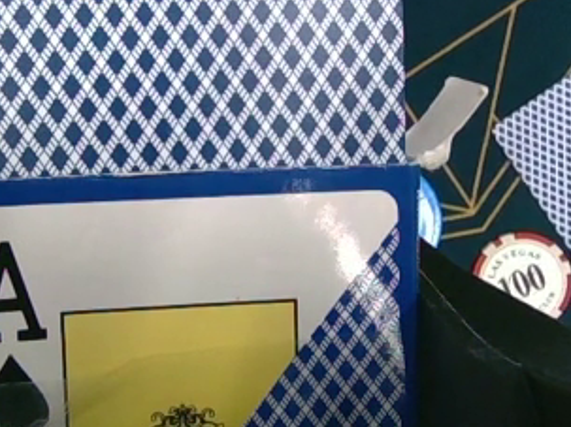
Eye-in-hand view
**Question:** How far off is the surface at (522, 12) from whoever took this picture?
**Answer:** roughly 12in

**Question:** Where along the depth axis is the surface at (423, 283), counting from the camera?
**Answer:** roughly 4in

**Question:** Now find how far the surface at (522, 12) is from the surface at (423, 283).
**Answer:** roughly 9in

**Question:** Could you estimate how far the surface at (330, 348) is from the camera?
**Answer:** roughly 4in

